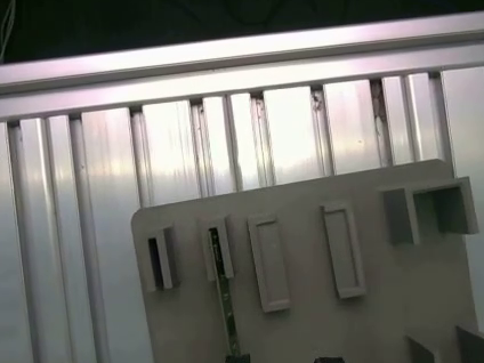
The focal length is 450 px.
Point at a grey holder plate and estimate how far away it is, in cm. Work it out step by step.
Location: (348, 267)
Endpoints: (154, 351), (470, 296)
Apparent size = sqrt((470 - 154)^2 + (351 - 296)^2) = 321 px
Real size: about 20.4 cm
Depth = focal length * real size / apparent size = 450 * 20.4 / 321 = 28.6 cm
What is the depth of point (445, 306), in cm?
28.7
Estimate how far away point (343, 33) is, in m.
0.298
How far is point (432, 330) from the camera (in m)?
0.286
